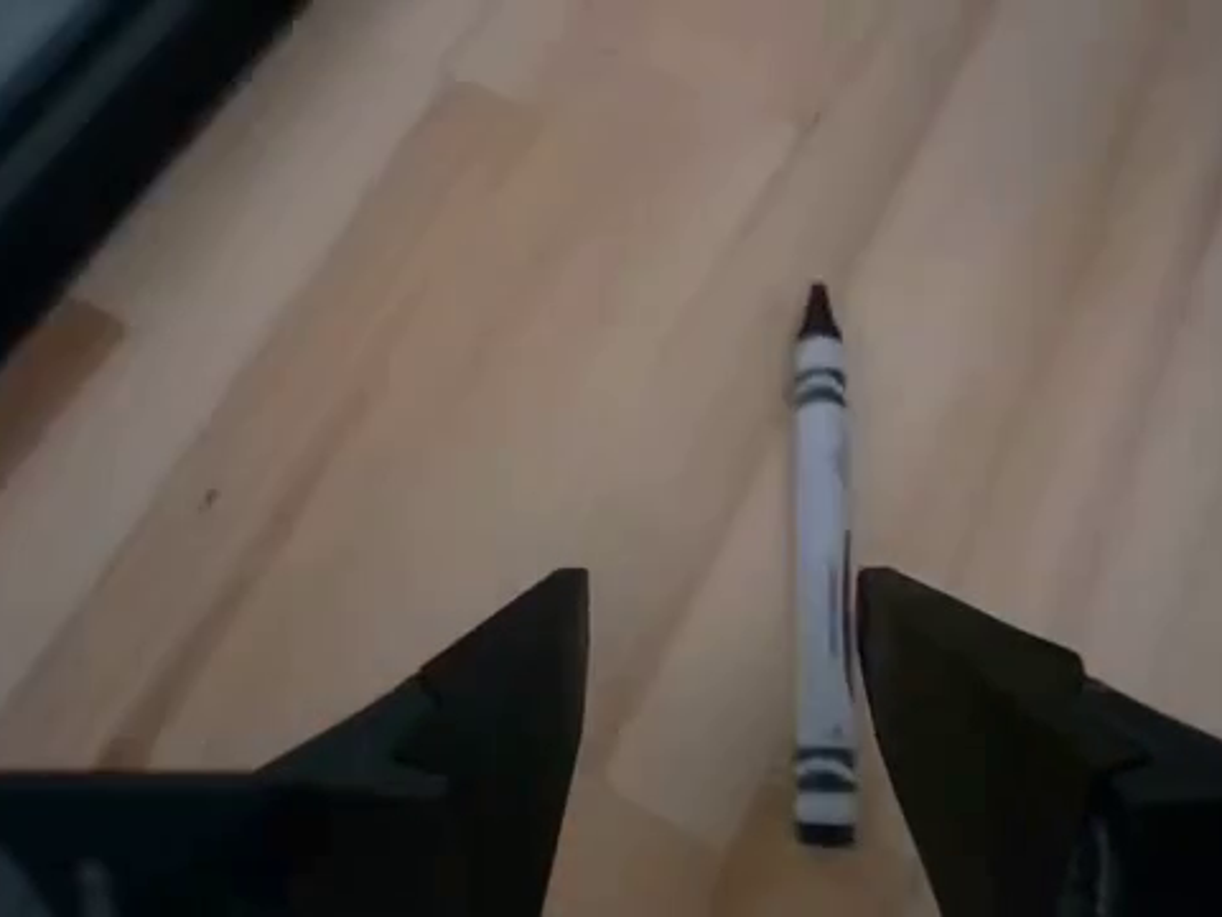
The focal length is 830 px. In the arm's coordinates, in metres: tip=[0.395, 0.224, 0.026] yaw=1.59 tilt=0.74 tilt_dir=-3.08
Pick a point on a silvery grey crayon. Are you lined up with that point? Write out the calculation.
Silvery grey crayon: pixel (826, 729)
Going straight down, the gripper lands at: (736, 639)
Offset right in the image ≈ 0.013 m
Offset up in the image ≈ -0.013 m
Image right, in the arm's axes = (cos(yaw), sin(yaw)) = (cos(1.59), sin(1.59)) = (-0.019, 1.000)
Image up, in the arm's axes = (-sin(yaw), cos(yaw)) = (-1.000, -0.019)
Move = offset right × image right + offset up × image up = 0.013 × (-0.019, 1.000) + (-0.013) × (-1.000, -0.019) = (0.013, 0.013) m
New position = tip + move = (0.395, 0.224) + (0.013, 0.013) = (0.408, 0.237) m
Length of the move = √(0.013² + 0.013²) = 0.018 m
Lined up (within 0.02 m)? 0.018 < 0.02, so yes
